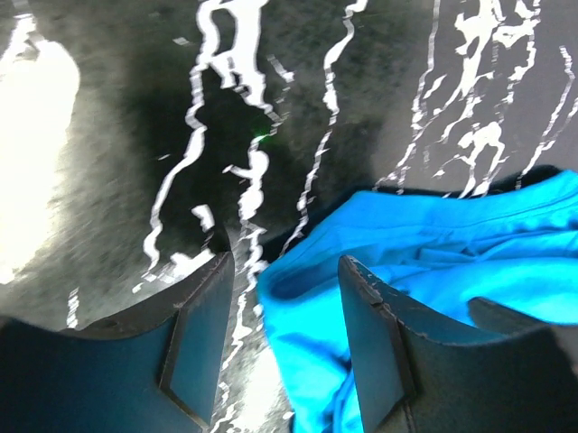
Along the gripper's pointing direction, how far is the fingertip plane from the cloth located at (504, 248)? Tell me briefly.

About 37 millimetres, forward only.

To center the gripper on the cloth, go left or right? Tell me briefly.

I'm going with right.

